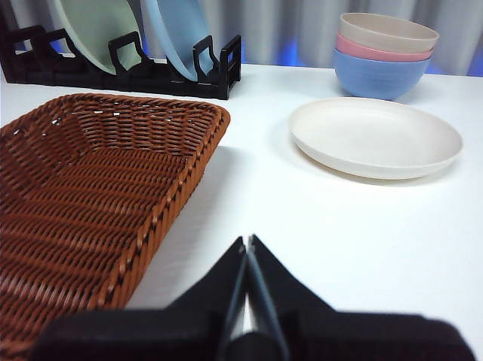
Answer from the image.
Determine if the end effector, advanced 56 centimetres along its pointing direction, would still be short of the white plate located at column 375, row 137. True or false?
false
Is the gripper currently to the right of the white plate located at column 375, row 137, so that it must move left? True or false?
false
